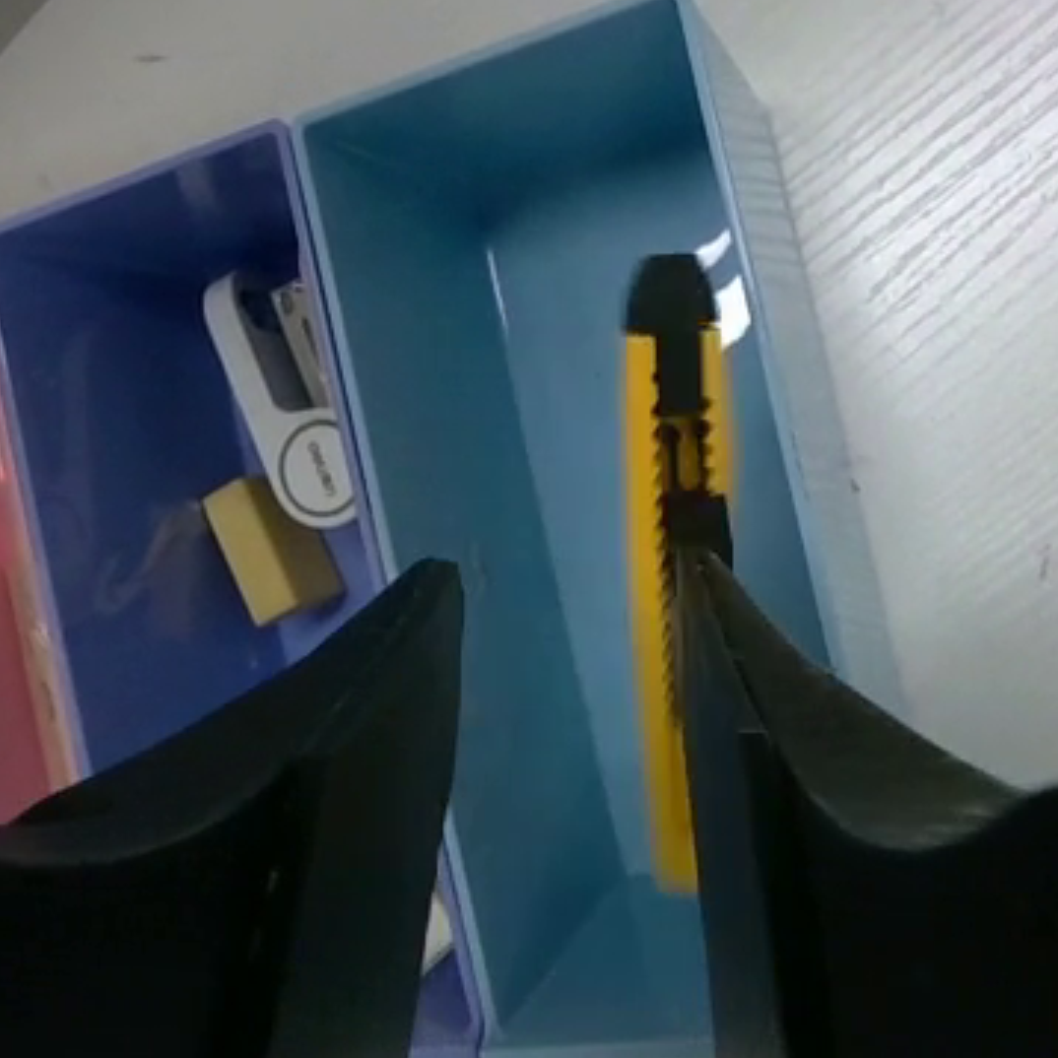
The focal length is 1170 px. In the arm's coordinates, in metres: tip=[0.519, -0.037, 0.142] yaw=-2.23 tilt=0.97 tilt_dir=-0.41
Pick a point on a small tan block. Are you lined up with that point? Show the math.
Small tan block: pixel (258, 545)
Spot straight below the gripper: (751, 542)
Offset right in the image ≈ -0.106 m
Offset up in the image ≈ 0.000 m
Image right, in the arm's axes = (cos(yaw), sin(yaw)) = (cos(-2.23), sin(-2.23)) = (-0.612, -0.790)
Image up, in the arm's axes = (-sin(yaw), cos(yaw)) = (0.790, -0.612)
Move = offset right × image right + offset up × image up = -0.106 × (-0.612, -0.790) + 0.000 × (0.790, -0.612) = (0.065, 0.084) m
Target = tip + move = (0.519, -0.037) + (0.065, 0.084) = (0.584, 0.047) m
Distance to move = √(0.065² + 0.084²) = 0.106 m
Lined up (within 0.02 m)? 0.106 ≥ 0.02, so no
